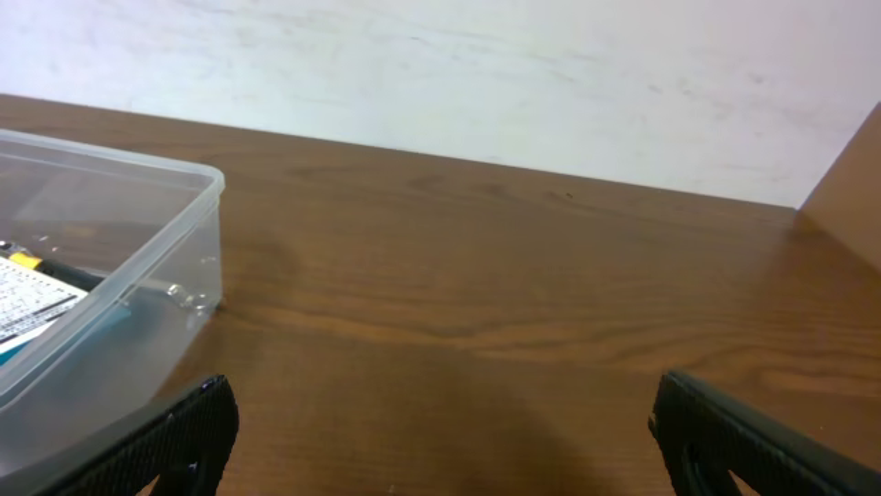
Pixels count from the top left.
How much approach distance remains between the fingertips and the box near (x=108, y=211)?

8.2 inches forward.

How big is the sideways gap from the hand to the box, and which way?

About 8.8 inches to the left, I think.

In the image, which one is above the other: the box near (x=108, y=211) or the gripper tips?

The box near (x=108, y=211) appears above the gripper tips in the image.

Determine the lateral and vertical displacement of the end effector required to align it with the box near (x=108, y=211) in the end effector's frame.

It's 8.8 inches to the left and 1.2 inches down.

